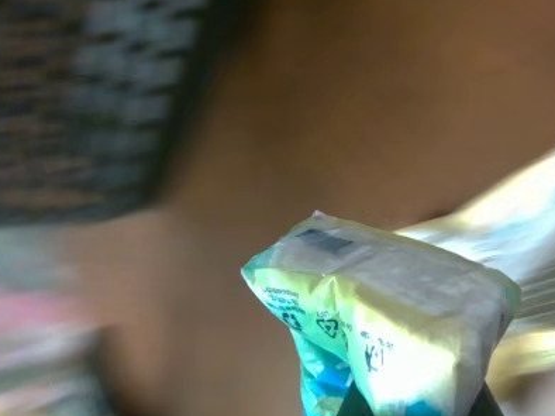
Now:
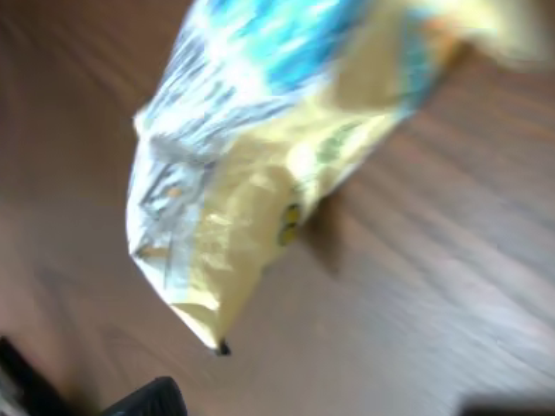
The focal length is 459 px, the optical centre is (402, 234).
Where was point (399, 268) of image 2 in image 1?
out of view
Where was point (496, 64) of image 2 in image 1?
out of view
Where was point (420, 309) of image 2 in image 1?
out of view
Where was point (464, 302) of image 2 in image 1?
out of view
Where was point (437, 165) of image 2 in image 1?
out of view
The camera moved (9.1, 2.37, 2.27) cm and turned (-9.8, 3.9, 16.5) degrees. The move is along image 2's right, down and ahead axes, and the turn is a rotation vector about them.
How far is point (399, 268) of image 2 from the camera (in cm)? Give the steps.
Same point in image 1: out of view, so can't triangulate
Depth by eye ≈ 20.2 cm
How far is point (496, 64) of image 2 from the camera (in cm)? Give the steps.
Same point in image 1: out of view, so can't triangulate
Depth by eye ≈ 15.6 cm
